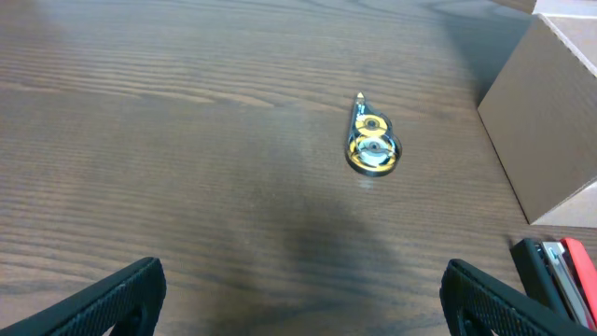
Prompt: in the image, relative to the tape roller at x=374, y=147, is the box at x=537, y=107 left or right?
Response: Right.

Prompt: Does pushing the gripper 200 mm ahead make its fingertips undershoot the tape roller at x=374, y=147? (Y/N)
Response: N.

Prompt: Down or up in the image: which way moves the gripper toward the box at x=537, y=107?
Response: Up.

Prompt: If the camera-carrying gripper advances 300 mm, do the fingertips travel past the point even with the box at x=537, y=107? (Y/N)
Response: Y.

